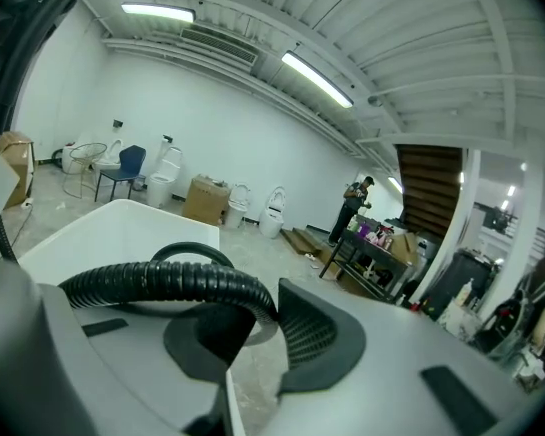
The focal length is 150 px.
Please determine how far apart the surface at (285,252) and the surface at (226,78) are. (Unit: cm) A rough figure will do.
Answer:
333 centimetres
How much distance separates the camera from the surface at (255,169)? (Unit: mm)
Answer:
2878 millimetres
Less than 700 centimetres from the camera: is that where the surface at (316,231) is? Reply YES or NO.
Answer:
YES
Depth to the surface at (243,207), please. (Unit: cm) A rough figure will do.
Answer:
271 centimetres
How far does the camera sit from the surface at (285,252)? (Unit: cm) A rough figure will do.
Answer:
259 centimetres
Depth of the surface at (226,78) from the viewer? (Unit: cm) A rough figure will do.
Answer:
203 centimetres
